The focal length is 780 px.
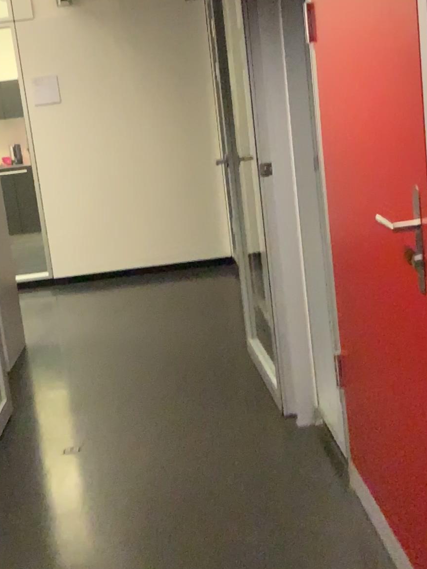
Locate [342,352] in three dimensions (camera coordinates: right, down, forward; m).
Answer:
(0.39, 0.21, 2.43)

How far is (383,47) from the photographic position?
173cm

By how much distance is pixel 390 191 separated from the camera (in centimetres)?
183

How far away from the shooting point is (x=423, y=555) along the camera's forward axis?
78.8 inches

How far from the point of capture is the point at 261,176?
321cm

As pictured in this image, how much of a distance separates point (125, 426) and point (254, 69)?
1613mm

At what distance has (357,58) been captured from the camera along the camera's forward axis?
6.42 ft

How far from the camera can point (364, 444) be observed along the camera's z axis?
92.6 inches

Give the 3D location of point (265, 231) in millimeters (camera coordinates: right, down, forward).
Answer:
(215, -221, 3266)

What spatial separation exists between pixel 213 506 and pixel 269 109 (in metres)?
1.50

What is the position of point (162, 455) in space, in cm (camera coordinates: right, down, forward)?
(-20, 67, 314)

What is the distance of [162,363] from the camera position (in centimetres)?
423

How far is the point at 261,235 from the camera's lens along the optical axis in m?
3.32

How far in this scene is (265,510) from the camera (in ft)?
8.77
